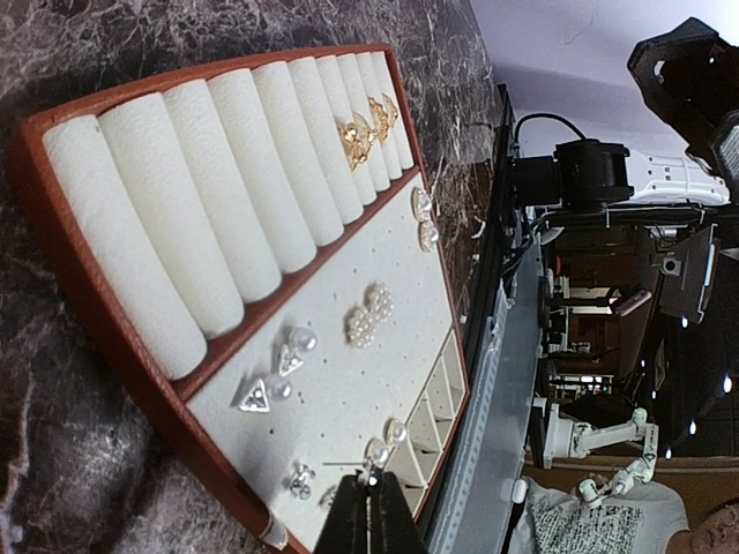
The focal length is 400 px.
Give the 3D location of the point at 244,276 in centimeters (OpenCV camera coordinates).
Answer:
(-2.8, 0.0, 9.3)

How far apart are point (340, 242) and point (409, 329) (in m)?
0.060

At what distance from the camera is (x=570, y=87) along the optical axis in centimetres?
52.2

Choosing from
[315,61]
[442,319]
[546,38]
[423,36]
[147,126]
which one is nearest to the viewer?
[147,126]

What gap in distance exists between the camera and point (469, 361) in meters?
0.328

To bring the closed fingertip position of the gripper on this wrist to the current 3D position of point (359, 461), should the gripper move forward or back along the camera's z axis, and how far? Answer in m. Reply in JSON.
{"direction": "forward", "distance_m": 0.040}

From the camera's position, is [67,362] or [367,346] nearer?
[67,362]

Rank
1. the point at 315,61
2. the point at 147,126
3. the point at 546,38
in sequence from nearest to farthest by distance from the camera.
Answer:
the point at 147,126 → the point at 315,61 → the point at 546,38

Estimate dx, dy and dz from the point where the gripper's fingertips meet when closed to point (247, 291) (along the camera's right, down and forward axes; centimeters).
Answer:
(-3.0, -5.1, 0.2)

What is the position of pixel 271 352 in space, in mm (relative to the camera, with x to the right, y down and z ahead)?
(-22, 19, 97)

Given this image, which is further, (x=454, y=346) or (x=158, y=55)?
(x=454, y=346)

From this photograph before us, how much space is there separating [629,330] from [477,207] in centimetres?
512.7

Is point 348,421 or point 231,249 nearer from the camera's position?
point 231,249

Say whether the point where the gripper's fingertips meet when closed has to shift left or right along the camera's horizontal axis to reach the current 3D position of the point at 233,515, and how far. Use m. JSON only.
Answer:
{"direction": "left", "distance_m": 0.042}

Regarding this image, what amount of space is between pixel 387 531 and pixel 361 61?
153 millimetres

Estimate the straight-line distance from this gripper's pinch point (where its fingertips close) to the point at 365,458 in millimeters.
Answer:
44

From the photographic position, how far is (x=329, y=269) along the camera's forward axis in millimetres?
119

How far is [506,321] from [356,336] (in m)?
0.370

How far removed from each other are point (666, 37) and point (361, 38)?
0.157 metres

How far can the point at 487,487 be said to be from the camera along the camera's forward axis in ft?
1.339

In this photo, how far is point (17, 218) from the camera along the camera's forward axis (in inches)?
2.41

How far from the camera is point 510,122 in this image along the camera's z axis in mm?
567

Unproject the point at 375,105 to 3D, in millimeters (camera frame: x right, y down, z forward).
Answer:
(6, -68, 145)

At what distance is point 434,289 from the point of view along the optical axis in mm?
194

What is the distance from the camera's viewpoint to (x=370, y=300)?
0.137m

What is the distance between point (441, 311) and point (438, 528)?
0.636ft

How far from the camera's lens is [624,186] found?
377mm
